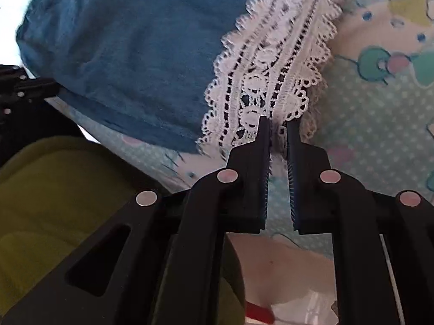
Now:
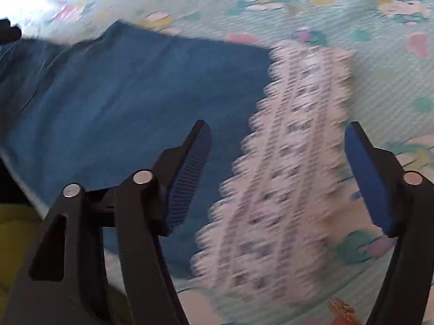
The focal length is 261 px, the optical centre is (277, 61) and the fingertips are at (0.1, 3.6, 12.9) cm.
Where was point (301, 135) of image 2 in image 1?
out of view
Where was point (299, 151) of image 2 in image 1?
[300, 4]
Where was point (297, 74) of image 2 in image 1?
out of view
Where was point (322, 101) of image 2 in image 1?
out of view
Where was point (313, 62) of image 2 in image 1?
out of view
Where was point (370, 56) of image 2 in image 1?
out of view
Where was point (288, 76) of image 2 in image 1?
out of view
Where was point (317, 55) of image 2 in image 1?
out of view
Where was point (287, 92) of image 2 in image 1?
out of view
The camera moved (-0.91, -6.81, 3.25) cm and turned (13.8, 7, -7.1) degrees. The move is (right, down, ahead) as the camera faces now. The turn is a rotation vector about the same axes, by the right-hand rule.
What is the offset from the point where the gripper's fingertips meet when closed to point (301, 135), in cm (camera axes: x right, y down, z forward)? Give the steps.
Match in image 1: out of view, so can't triangulate
Estimated depth: about 17.9 cm
Right of the camera: about 1.7 cm
Down from the camera: about 5.3 cm
From the fingertips = (right, down, depth) - fingertips = (1.7, 5.3, 17.9) - (0.1, 3.6, 12.9) = (1.6, 1.7, 5.0) cm
Between the fingers? no
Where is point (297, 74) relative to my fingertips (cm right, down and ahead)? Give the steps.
Match in image 1: out of view, so can't triangulate
Estimated depth: about 21.5 cm
Right of the camera = (x - centre x) * depth / focal length = (297 - 277) * 21.5 / 261 = 1.6 cm
Down from the camera = (y - centre y) * depth / focal length = (74 - 61) * 21.5 / 261 = 1.1 cm
From the fingertips = (right, down, depth) - fingertips = (1.6, 1.1, 21.5) - (0.1, 3.6, 12.9) = (1.5, -2.5, 8.6) cm
Between the fingers? no
